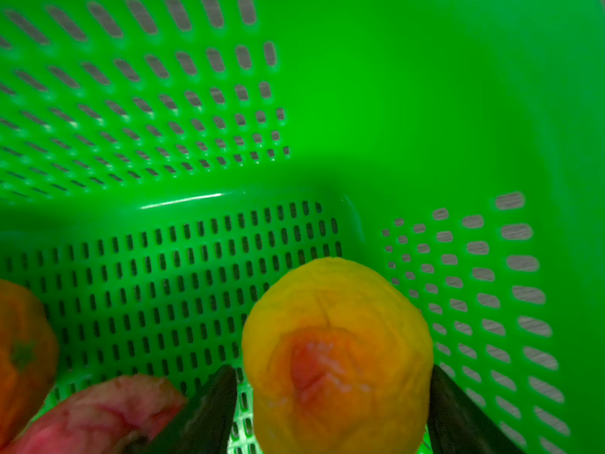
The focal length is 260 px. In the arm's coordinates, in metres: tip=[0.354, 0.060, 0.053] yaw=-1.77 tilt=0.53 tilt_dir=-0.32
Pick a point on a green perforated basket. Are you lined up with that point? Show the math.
Green perforated basket: at (576, 116)
Spot straight below the gripper: (337, 376)
Error right in the image ≈ 0.039 m
Error up in the image ≈ 0.067 m
Image right, in the arm's axes = (cos(yaw), sin(yaw)) = (cos(-1.77), sin(-1.77)) = (-0.198, -0.980)
Image up, in the arm's axes = (-sin(yaw), cos(yaw)) = (0.980, -0.198)
Move = error right × image right + error up × image up = 0.039 × (-0.198, -0.980) + 0.067 × (0.980, -0.198) = (0.058, -0.051) m
Goal = tip + move = (0.354, 0.060) + (0.058, -0.051) = (0.412, 0.009) m
Distance to move = √(0.058² + (-0.051)²) = 0.077 m
Lined up (within 0.02 m)? 0.077 ≥ 0.02, so no
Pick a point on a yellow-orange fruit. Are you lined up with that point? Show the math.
Yellow-orange fruit: at (338, 348)
Spot straight below the gripper: (337, 376)
Error right in the image ≈ -0.002 m
Error up in the image ≈ 0.018 m
Image right, in the arm's axes = (cos(yaw), sin(yaw)) = (cos(-1.77), sin(-1.77)) = (-0.198, -0.980)
Image up, in the arm's axes = (-sin(yaw), cos(yaw)) = (0.980, -0.198)
Move = error right × image right + error up × image up = -0.002 × (-0.198, -0.980) + 0.018 × (0.980, -0.198) = (0.018, -0.002) m
Goal = tip + move = (0.354, 0.060) + (0.018, -0.002) = (0.372, 0.058) m
Distance to move = √(0.018² + (-0.002)²) = 0.018 m
Lined up (within 0.02 m)? 0.018 < 0.02, so yes
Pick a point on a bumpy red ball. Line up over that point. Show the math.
Bumpy red ball: at (98, 412)
Spot straight below the gripper: (337, 376)
Error right in the image ≈ -0.076 m
Error up in the image ≈ -0.004 m
Image right, in the arm's axes = (cos(yaw), sin(yaw)) = (cos(-1.77), sin(-1.77)) = (-0.198, -0.980)
Image up, in the arm's axes = (-sin(yaw), cos(yaw)) = (0.980, -0.198)
Move = error right × image right + error up × image up = -0.076 × (-0.198, -0.980) + (-0.004) × (0.980, -0.198) = (0.011, 0.075) m
Goal = tip + move = (0.354, 0.060) + (0.011, 0.075) = (0.365, 0.135) m
Distance to move = √(0.011² + 0.075²) = 0.076 m
Lined up before the move (within 0.02 m)? 0.076 ≥ 0.02, so no
